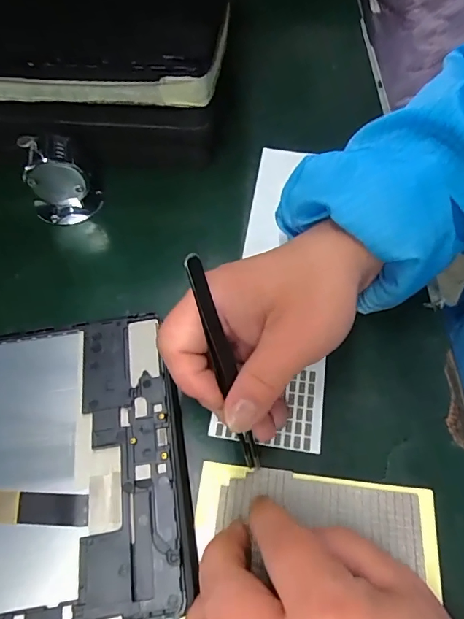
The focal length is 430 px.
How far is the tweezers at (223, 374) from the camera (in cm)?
21.1
